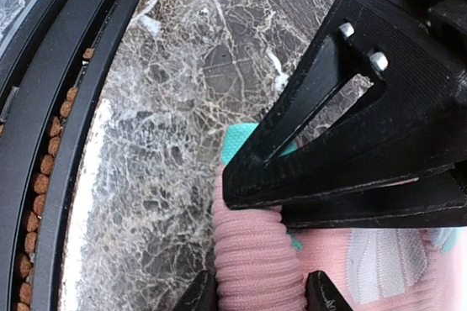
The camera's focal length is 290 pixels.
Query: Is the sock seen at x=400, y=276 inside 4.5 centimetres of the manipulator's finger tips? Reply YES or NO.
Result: NO
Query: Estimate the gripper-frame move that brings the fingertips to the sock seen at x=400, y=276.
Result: right 6.6 centimetres, down 2.2 centimetres, forward 1.4 centimetres
